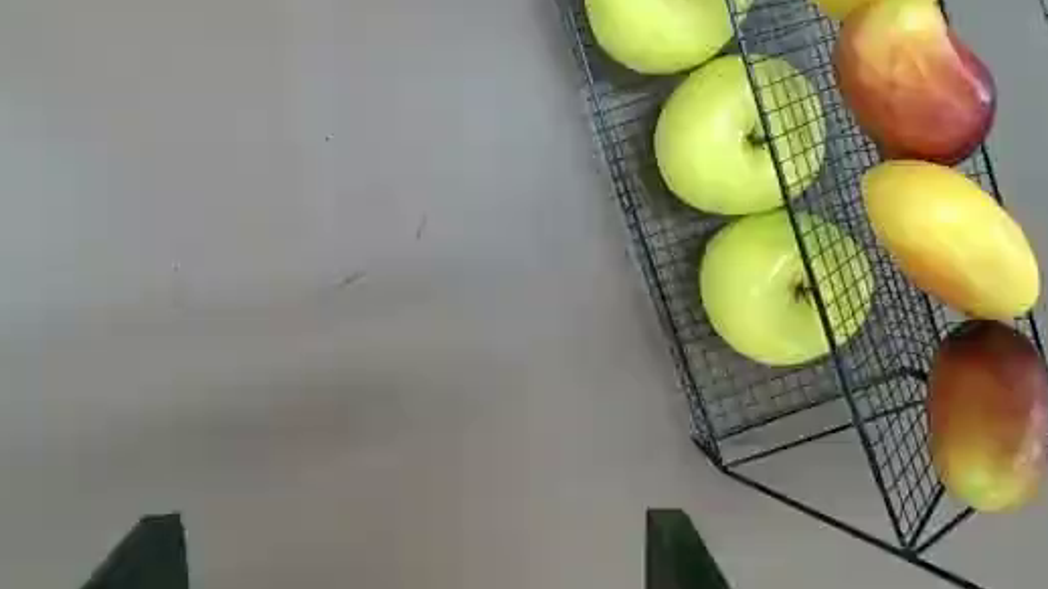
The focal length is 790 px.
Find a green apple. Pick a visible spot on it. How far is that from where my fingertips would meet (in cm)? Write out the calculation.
Where the fingertips would meet: at (423, 516), depth ≈ 15.6 cm
Green apple: at (761, 308), depth ≈ 52.5 cm
Forward = object depth - fingertip depth = 52.5 - 15.6 = 36.9 cm
Right of the fingertips ≈ 20.7 cm
Down from the fingertips ≈ -1.0 cm
Total distance = √(forward² + right² + down²) = √(36.9² + 20.7² + (-1.0)²) = 42.3 cm
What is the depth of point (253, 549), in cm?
62.3
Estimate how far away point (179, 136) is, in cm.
60.2
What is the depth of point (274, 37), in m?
0.60
